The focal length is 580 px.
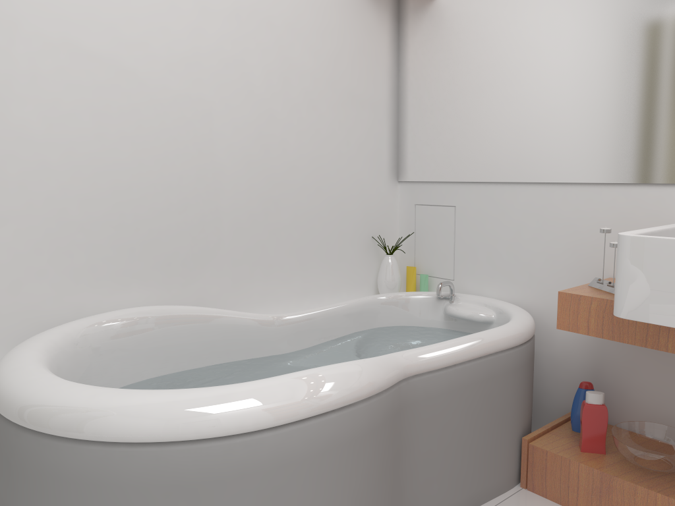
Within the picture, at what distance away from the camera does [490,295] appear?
2477 millimetres

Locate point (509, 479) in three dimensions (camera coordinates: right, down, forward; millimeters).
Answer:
(590, 778, 2002)

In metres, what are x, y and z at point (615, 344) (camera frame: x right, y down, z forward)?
(0.99, 0.33, 2.09)

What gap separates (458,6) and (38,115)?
1684 millimetres

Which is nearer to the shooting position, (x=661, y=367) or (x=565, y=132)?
(x=661, y=367)

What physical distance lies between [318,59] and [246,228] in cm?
78

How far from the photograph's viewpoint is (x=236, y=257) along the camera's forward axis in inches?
89.4

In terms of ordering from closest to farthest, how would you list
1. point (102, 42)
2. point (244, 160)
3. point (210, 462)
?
point (210, 462), point (102, 42), point (244, 160)

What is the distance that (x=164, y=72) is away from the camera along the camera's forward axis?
6.59 ft

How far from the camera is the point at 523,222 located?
2326 mm

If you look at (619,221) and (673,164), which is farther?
(619,221)

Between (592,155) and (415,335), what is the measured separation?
0.94 m

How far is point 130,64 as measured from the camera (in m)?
1.93

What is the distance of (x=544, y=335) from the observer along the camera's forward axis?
230 centimetres

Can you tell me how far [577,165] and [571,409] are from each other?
88 cm

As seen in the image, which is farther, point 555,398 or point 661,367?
point 555,398

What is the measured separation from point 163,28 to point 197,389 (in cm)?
136

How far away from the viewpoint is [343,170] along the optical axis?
8.46ft

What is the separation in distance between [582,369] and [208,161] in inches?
62.8

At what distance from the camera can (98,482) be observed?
113cm

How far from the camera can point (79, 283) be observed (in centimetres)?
190

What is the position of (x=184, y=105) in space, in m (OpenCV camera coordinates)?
(-0.54, -0.52, 2.07)

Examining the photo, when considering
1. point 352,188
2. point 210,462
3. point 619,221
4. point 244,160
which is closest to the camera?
point 210,462
